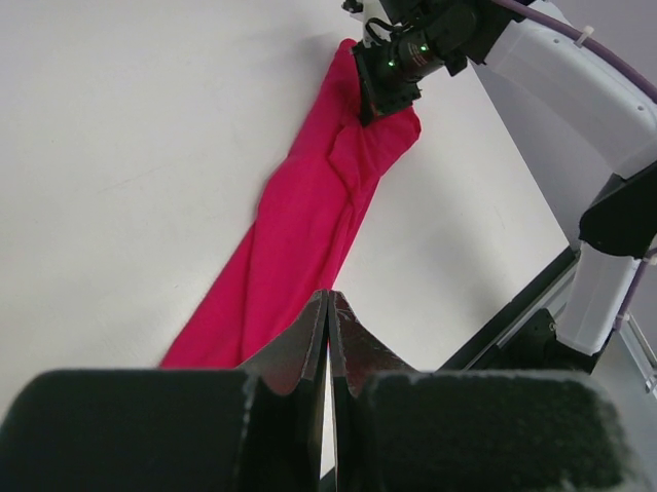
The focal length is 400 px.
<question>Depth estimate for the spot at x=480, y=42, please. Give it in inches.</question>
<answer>15 in</answer>
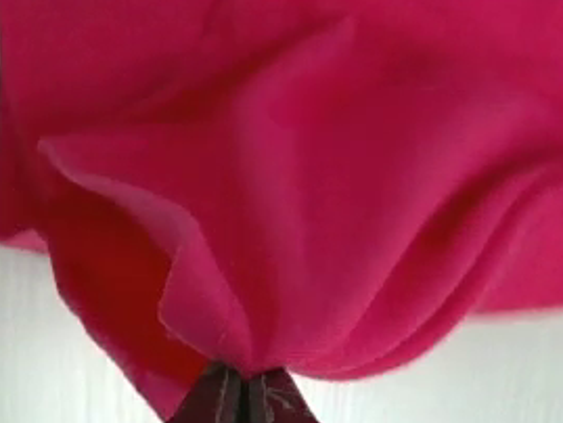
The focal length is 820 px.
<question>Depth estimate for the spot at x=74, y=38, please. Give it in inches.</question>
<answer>11 in</answer>
